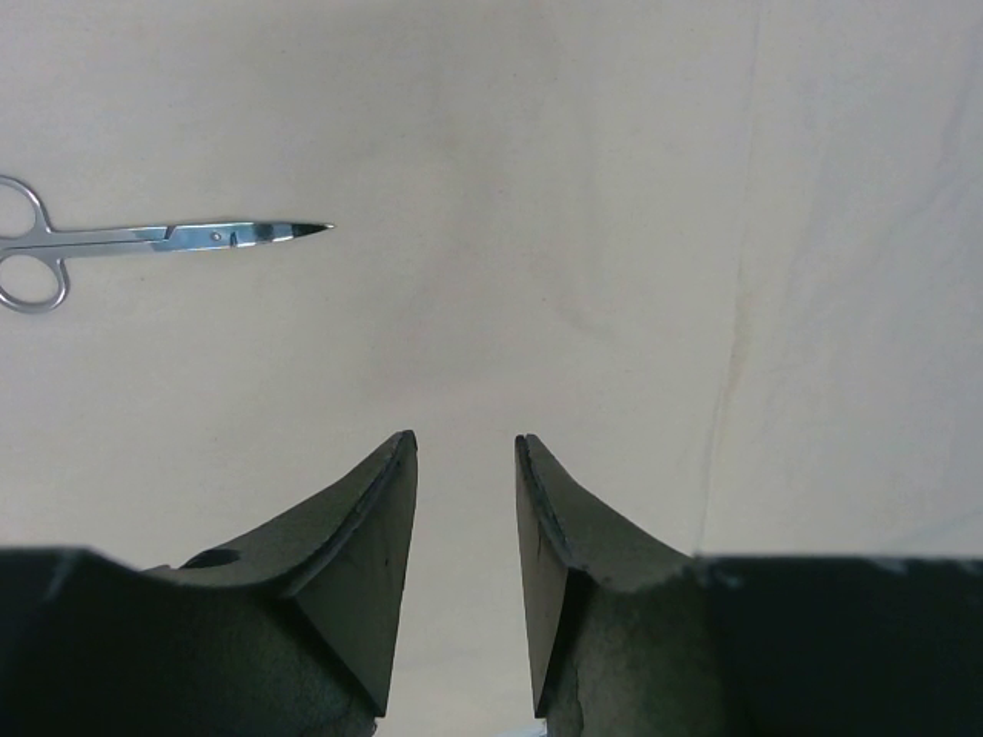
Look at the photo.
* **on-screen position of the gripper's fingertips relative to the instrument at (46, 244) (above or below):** below
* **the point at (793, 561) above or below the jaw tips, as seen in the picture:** below
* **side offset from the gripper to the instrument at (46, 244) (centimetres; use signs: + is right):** -17.0
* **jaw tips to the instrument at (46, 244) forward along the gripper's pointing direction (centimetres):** 10.4
